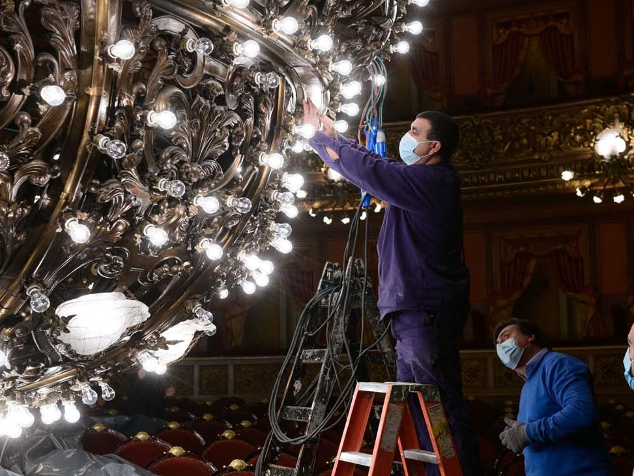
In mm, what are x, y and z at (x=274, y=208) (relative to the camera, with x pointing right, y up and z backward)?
(-119, 82, -2258)

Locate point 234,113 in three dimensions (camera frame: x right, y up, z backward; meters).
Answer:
(-0.20, 0.30, -1.93)

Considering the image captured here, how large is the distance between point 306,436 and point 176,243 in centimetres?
94

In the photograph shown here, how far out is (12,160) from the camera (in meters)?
1.54

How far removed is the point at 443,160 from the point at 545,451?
3.67 feet

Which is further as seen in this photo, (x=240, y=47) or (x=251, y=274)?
(x=251, y=274)

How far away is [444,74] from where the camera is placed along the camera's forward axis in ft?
34.3

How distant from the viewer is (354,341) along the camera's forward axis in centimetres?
290

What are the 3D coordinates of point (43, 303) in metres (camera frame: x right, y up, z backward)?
(-0.56, -0.13, -1.65)

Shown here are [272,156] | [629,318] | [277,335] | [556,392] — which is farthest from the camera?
[277,335]

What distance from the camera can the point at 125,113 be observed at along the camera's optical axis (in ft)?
5.39

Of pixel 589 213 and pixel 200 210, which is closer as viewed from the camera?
pixel 200 210

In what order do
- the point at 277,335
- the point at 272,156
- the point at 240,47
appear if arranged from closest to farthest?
the point at 240,47, the point at 272,156, the point at 277,335

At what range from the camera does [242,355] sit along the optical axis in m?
10.6

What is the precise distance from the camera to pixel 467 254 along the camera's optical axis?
10048 millimetres

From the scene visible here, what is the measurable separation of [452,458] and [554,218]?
7.89 metres

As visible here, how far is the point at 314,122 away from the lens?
89.2 inches

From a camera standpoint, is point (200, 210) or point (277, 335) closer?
point (200, 210)

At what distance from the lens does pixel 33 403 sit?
6.65ft

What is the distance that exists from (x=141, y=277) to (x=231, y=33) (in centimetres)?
62

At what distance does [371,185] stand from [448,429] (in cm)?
77

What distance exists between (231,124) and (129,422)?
5.56 metres

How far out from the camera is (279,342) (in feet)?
35.6
